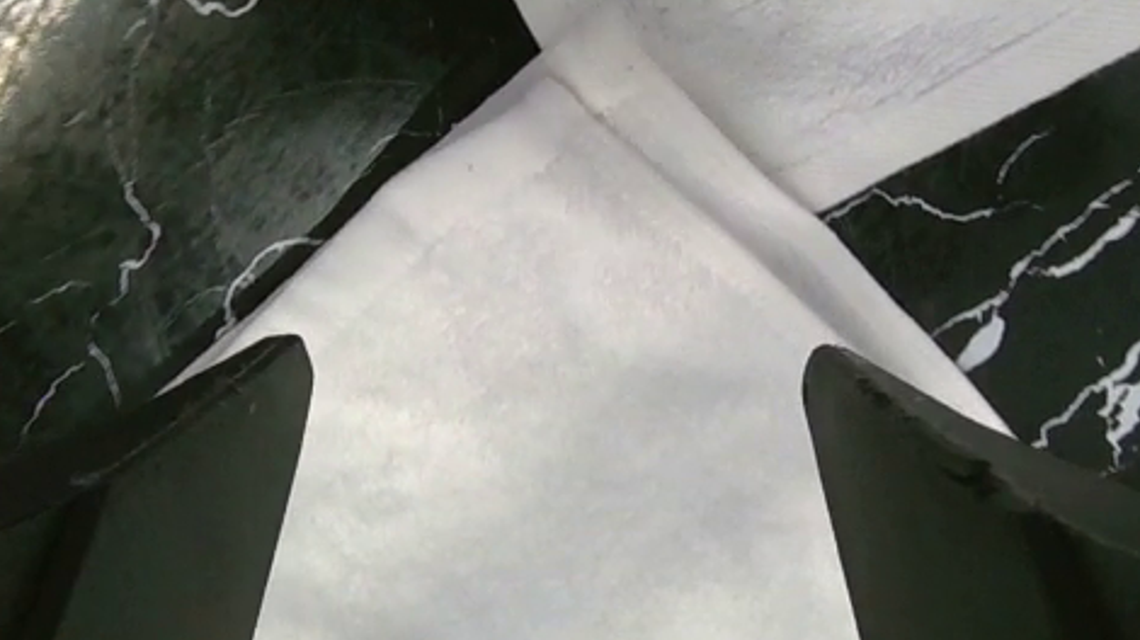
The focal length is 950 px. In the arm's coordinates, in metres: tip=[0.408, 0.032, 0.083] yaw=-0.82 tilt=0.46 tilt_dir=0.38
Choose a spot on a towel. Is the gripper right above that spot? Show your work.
Towel: at (556, 568)
Where the gripper would land: (512, 225)
Error right in the image ≈ 0.011 m
Error up in the image ≈ -0.102 m
Image right, in the arm's axes = (cos(yaw), sin(yaw)) = (cos(-0.82), sin(-0.82)) = (0.682, -0.731)
Image up, in the arm's axes = (-sin(yaw), cos(yaw)) = (0.731, 0.682)
Move = error right × image right + error up × image up = 0.011 × (0.682, -0.731) + (-0.102) × (0.731, 0.682) = (-0.067, -0.078) m
Target = tip + move = (0.408, 0.032) + (-0.067, -0.078) = (0.341, -0.046) m
Distance to move = √((-0.067)² + (-0.078)²) = 0.103 m
Lined up (within 0.02 m)? 0.103 ≥ 0.02, so no
